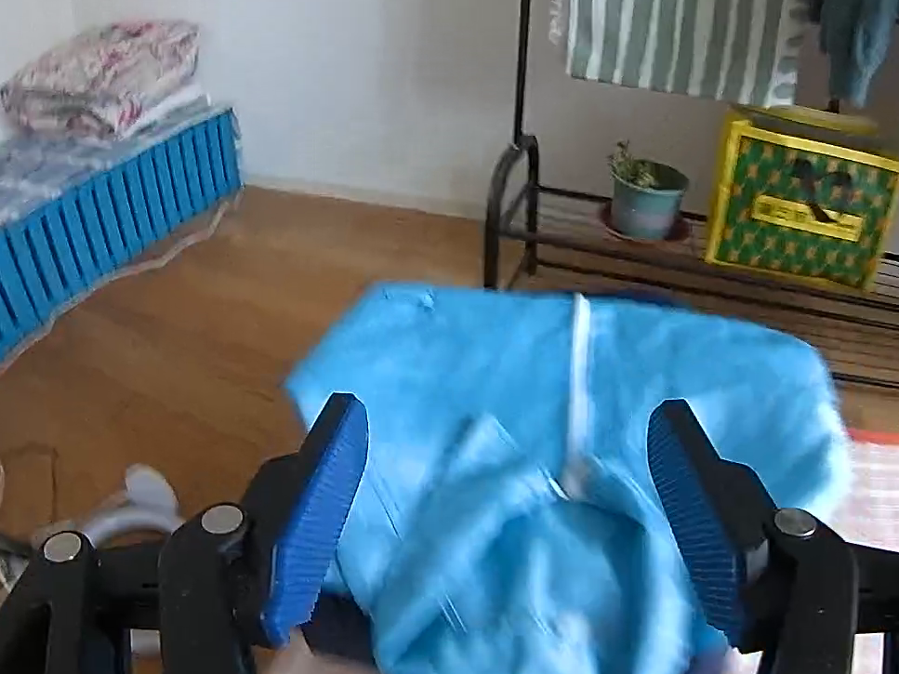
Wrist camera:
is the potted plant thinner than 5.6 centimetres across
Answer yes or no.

no

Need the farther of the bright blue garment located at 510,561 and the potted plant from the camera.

The potted plant is deeper.

